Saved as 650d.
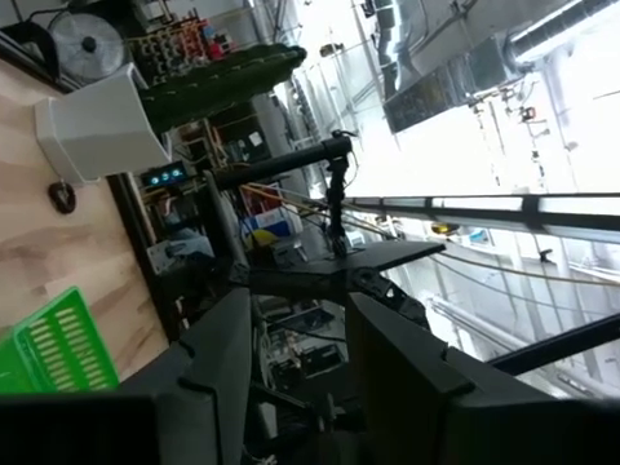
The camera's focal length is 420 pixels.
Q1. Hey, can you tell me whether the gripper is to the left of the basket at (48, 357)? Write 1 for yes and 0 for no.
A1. 0

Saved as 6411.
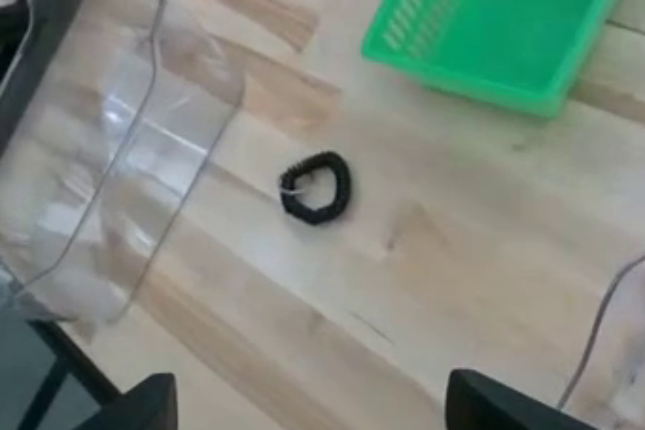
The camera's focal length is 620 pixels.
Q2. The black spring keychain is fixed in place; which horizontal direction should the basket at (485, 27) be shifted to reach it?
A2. Left.

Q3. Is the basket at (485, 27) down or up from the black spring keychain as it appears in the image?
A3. Up.

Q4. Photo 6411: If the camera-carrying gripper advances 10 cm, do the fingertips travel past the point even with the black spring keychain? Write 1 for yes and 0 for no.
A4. 0

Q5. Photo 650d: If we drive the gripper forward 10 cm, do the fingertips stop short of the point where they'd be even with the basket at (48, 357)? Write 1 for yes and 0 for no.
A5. 1

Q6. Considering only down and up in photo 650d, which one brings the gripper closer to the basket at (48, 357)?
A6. Down.

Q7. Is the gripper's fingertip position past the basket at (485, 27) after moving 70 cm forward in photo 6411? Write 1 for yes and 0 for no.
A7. 1

